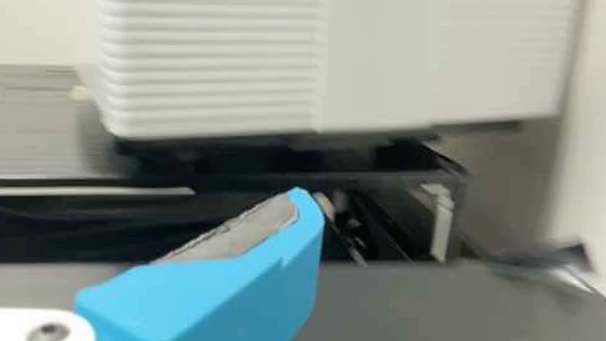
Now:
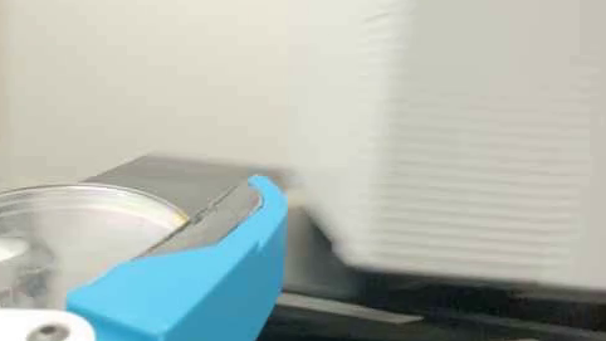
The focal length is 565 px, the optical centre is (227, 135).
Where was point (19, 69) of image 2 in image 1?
out of view
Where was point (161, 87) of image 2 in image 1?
out of view
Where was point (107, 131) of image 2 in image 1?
out of view
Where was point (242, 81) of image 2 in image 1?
out of view
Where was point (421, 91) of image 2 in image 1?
out of view
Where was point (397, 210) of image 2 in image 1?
[145, 76]
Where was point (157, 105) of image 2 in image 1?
out of view
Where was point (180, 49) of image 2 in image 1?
out of view
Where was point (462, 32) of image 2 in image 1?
out of view
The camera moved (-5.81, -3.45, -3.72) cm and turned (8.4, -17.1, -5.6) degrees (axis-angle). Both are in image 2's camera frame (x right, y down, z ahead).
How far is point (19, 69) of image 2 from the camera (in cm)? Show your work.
Same point in image 1: out of view, so can't triangulate
Estimated depth ~ 120.0 cm
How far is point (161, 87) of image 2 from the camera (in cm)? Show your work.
Same point in image 1: out of view, so can't triangulate
Estimated depth ~ 113.9 cm
